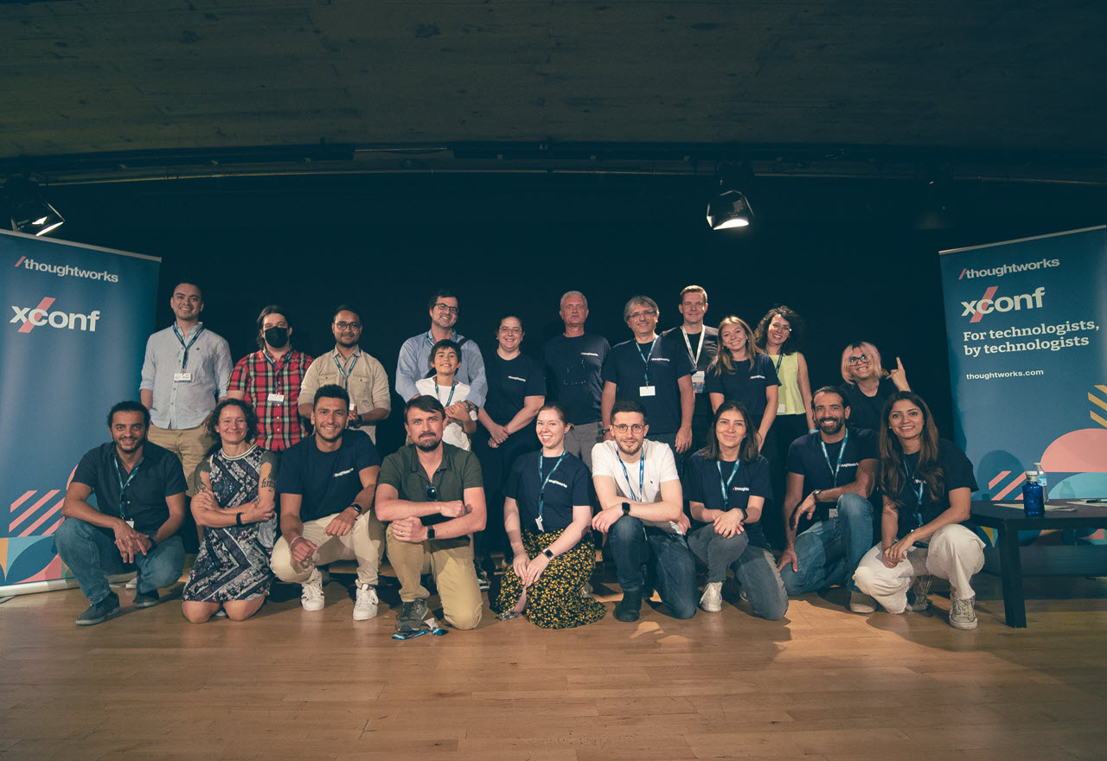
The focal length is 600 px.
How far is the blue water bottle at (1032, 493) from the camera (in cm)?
285.4
